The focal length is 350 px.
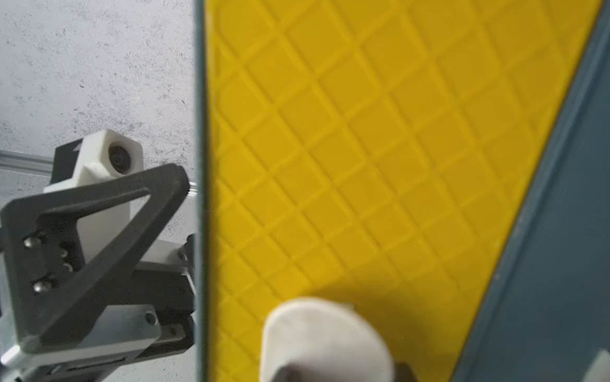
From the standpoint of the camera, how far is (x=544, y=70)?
62 millimetres

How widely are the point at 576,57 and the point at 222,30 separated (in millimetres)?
68

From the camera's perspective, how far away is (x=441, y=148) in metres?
0.073

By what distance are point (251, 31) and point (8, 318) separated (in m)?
0.165

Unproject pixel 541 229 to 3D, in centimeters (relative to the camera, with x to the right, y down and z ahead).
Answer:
(5.7, 0.9, 8.0)

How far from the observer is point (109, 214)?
0.589ft

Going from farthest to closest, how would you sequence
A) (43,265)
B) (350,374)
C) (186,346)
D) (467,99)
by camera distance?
(186,346) > (43,265) > (350,374) > (467,99)

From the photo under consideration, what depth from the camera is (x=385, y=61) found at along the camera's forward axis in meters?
0.065

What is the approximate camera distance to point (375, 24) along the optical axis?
2.42 inches

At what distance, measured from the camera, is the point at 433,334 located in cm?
9.7

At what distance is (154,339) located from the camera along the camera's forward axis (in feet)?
0.679

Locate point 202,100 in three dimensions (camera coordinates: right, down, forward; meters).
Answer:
(-0.021, -0.018, 0.077)

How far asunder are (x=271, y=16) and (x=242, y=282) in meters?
0.064

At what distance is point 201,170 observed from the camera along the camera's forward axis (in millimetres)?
86

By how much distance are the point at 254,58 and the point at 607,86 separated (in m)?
0.069

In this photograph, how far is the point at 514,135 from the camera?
0.228 feet

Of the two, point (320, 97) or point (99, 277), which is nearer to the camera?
point (320, 97)

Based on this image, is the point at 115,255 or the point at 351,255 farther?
the point at 115,255

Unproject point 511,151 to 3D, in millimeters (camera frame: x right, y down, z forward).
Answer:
(45, -8, 71)

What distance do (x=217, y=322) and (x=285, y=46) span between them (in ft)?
0.245

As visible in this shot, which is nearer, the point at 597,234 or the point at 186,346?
the point at 597,234

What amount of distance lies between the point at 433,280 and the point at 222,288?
5.7 centimetres

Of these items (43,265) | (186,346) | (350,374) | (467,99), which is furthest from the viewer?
(186,346)
